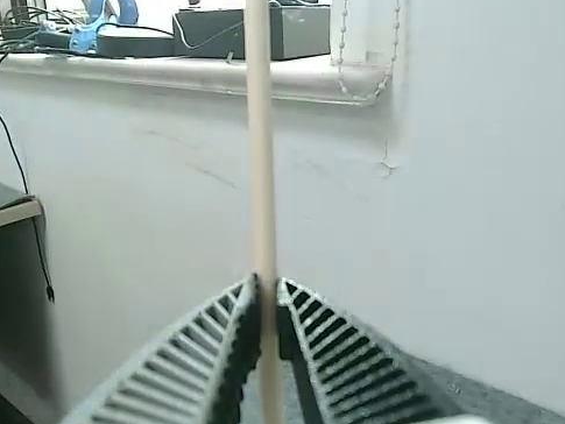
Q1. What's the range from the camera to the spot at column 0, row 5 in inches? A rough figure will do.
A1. about 50 inches

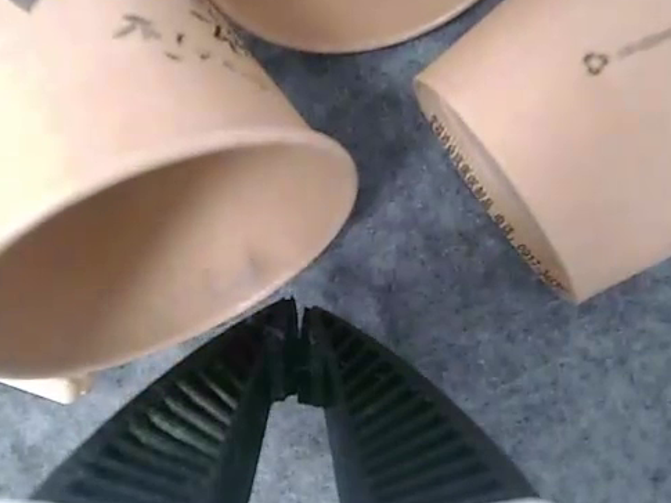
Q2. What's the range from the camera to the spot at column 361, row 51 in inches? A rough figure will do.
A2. about 6 inches

